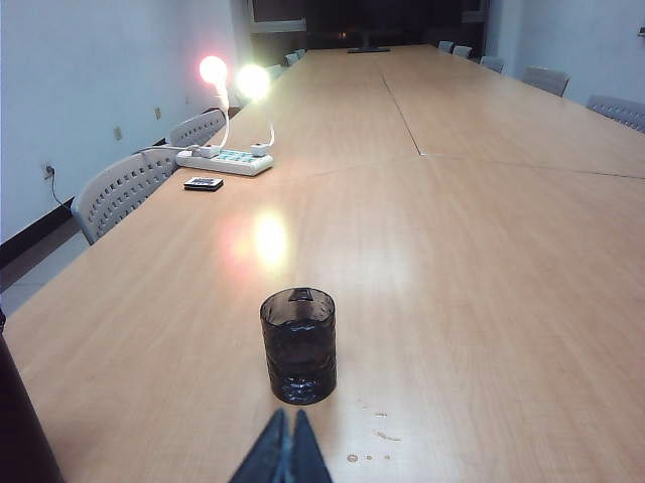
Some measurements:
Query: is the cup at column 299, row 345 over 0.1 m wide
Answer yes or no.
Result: no
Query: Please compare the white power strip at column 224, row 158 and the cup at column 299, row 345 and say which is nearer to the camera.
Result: Looks like the cup.
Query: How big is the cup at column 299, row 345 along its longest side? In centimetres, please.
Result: I'd put the cup at column 299, row 345 at 12.1 cm.
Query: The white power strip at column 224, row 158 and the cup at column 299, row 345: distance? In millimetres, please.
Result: 919 mm
